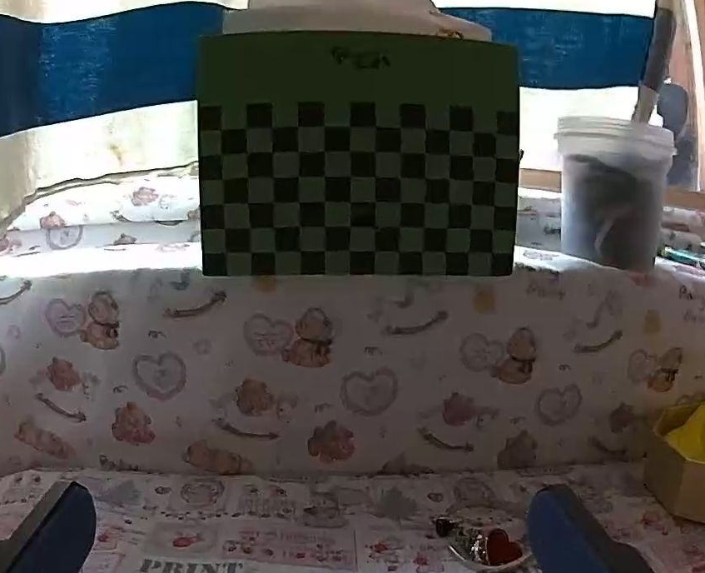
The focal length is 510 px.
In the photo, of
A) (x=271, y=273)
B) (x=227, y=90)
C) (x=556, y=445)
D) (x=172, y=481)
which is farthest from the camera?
(x=556, y=445)

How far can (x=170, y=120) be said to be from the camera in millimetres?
279

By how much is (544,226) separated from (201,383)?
11.67 inches

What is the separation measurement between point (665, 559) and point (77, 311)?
0.386m

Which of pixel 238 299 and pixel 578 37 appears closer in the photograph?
pixel 238 299

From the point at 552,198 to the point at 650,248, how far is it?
104mm

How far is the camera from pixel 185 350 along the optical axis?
0.975ft

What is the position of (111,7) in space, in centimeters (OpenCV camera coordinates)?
(-13.8, -17.1, 24.9)

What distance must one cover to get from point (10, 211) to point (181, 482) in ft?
0.652

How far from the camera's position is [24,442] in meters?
0.300

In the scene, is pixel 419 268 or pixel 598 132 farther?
pixel 598 132

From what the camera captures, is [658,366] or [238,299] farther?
[658,366]

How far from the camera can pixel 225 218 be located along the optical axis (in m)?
0.262

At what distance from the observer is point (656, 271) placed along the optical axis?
0.321 metres

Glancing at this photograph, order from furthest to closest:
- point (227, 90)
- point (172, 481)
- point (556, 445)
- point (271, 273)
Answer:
1. point (556, 445)
2. point (172, 481)
3. point (271, 273)
4. point (227, 90)

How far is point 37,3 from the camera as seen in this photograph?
0.216m

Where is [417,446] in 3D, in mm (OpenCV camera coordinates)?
(44, 105, 326)

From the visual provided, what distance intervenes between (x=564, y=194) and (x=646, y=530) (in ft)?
0.786

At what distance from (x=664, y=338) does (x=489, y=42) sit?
0.766 feet

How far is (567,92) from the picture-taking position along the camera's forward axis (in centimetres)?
35.0

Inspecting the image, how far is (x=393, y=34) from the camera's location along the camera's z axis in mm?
244

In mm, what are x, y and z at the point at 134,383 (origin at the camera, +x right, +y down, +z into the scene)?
(-138, 60, 299)

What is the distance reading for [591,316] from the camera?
0.313 meters
